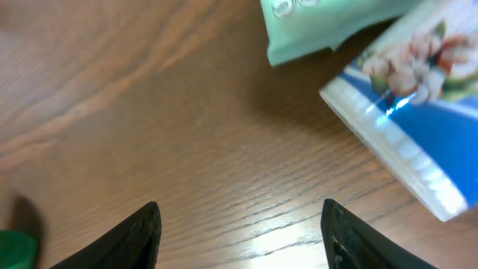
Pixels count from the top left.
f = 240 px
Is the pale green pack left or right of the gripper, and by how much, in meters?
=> 0.042 metres to the right
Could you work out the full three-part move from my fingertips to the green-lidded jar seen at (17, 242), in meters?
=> 0.228 metres to the left, 0.135 metres down and 0.106 metres forward
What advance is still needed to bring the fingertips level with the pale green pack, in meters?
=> 0.083 metres
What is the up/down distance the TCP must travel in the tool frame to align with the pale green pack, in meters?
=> 0.070 metres up
